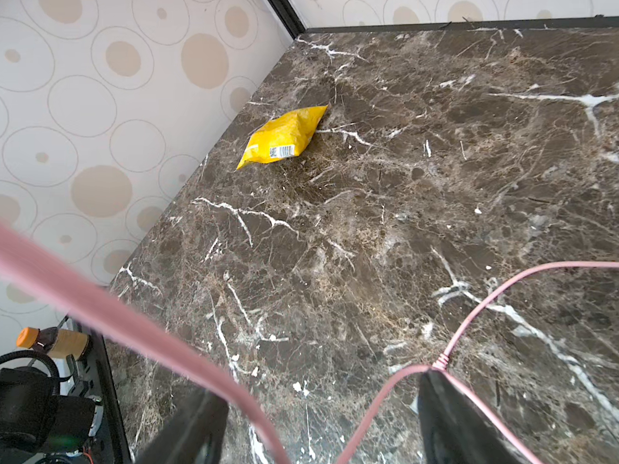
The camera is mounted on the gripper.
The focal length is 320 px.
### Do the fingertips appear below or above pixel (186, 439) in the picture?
Above

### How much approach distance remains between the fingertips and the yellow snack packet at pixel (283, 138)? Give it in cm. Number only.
40.3

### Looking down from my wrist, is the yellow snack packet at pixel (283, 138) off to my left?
Yep

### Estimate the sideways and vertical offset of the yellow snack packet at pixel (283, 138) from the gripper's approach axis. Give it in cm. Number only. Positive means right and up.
[-5.5, -4.3]

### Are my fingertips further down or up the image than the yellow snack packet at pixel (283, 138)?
Down

